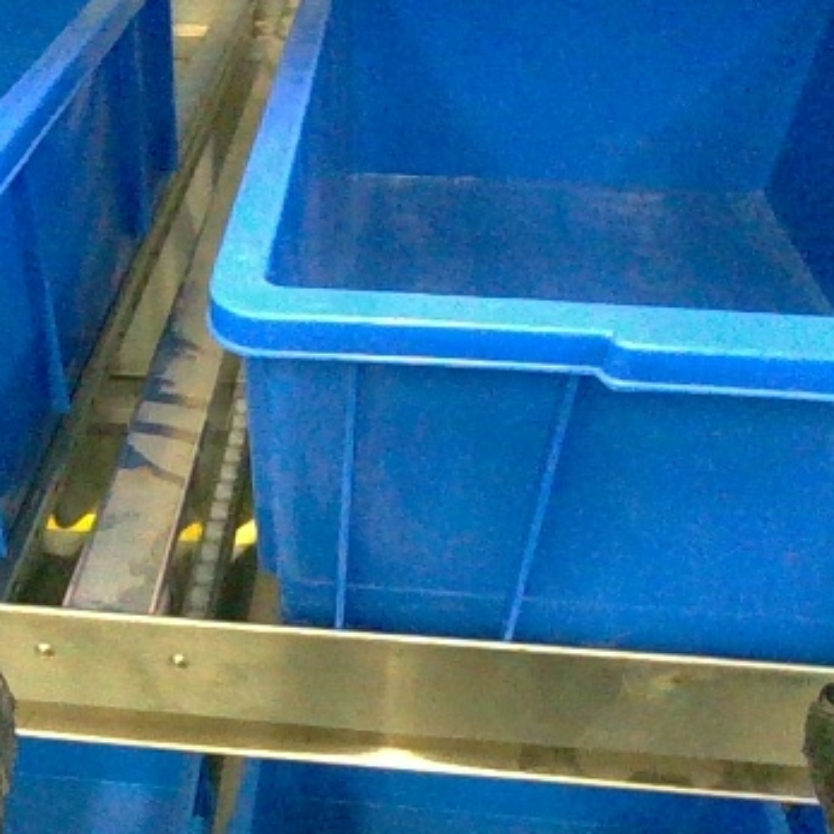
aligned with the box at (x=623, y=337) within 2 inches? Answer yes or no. No
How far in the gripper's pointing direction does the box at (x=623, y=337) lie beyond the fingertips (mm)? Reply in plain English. The fingertips would come level with the box at (x=623, y=337) after a forward move of 171 millimetres.
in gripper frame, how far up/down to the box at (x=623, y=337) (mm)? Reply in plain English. For the arm to point straight at the box at (x=623, y=337), its up/down shift in the gripper's own frame is 25 millimetres down.
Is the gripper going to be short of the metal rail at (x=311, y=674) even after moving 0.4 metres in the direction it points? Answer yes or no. No
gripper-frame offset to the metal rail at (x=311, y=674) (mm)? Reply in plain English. In the end effector's own frame, reaching the metal rail at (x=311, y=674) takes a move of 7 millimetres left, 167 millimetres down and 198 millimetres forward.
